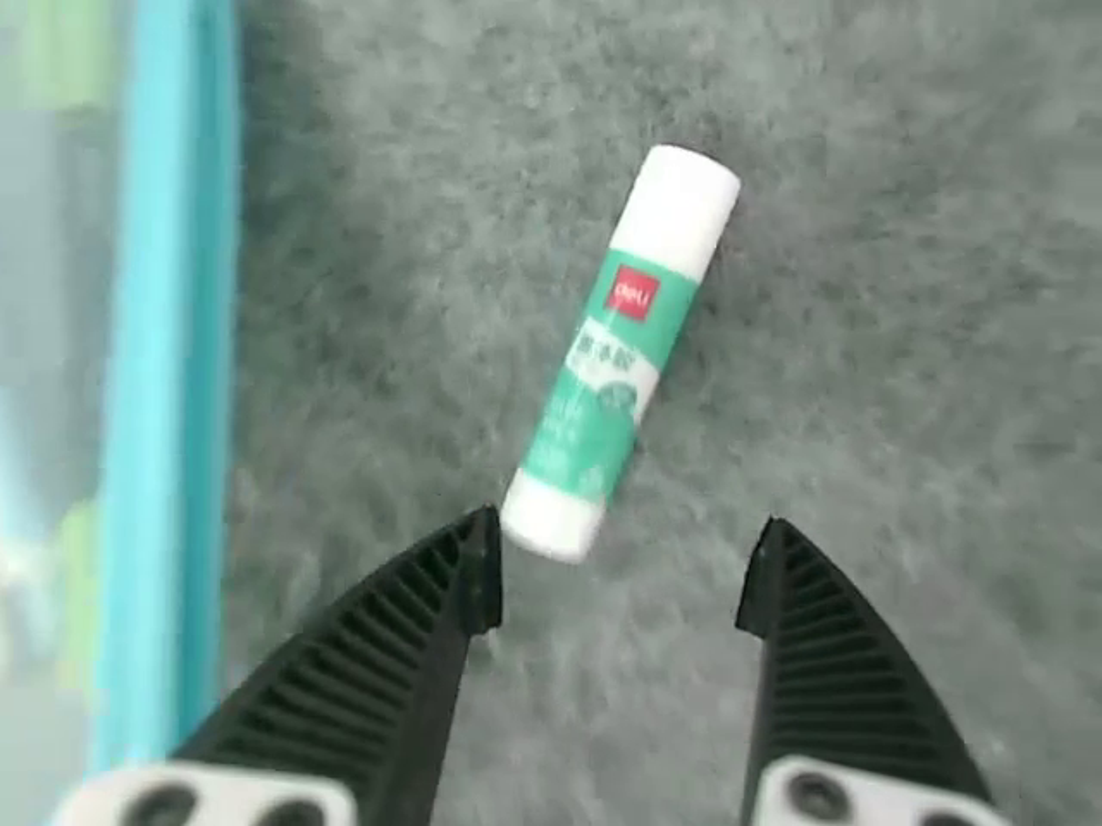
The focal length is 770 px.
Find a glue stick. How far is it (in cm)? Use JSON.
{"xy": [624, 353], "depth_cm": 15.8}
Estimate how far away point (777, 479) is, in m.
0.175
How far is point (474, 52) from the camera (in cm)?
17.9
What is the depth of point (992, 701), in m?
0.173
